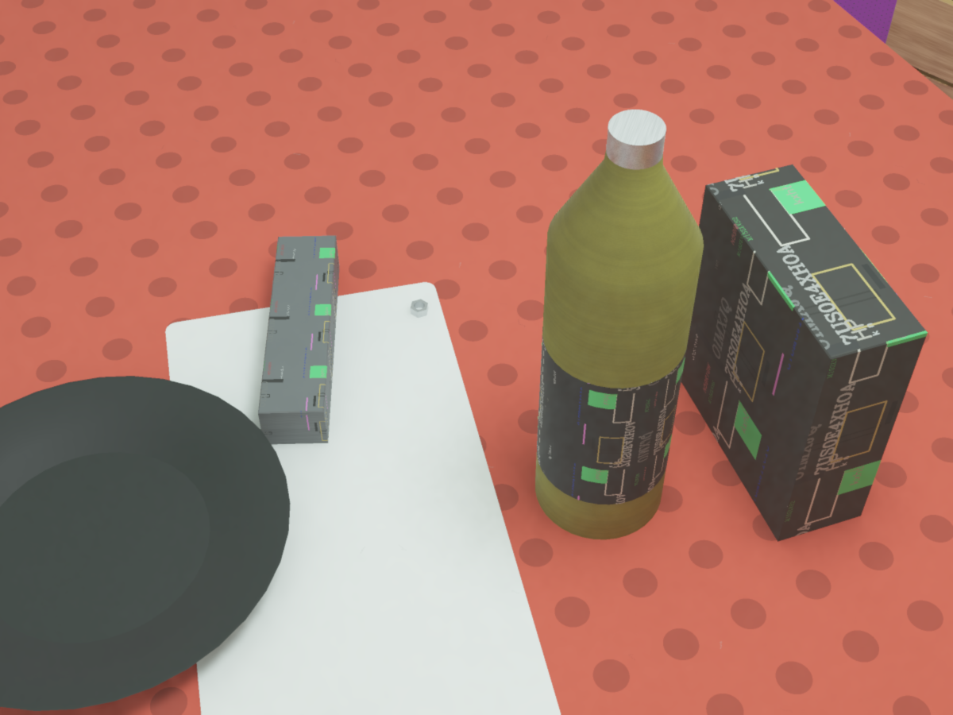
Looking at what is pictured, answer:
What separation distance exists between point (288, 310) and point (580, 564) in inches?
11.48

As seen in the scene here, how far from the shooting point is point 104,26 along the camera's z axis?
1.292m

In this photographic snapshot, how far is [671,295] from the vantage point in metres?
0.719

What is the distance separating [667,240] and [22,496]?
48.5 cm

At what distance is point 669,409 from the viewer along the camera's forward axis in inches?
31.71

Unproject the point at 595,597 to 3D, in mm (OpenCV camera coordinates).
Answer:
(77, 156, 850)

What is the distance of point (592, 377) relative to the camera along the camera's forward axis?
764 millimetres

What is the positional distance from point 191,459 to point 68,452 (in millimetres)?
89

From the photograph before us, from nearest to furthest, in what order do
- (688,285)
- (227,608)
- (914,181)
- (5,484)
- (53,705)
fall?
(688,285) < (53,705) < (227,608) < (5,484) < (914,181)

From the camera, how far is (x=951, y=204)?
110.9 centimetres

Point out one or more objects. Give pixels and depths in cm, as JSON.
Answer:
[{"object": "box", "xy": [795, 350], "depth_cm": 78.3}]

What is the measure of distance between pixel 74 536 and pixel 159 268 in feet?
0.867

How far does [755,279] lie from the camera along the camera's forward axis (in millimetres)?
811

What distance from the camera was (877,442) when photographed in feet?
2.718

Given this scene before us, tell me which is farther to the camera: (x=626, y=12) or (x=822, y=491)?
(x=626, y=12)

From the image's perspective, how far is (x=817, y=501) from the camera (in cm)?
85.7

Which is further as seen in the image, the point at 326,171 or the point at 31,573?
the point at 326,171

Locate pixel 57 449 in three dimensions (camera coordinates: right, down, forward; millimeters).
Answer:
(-296, 65, 925)
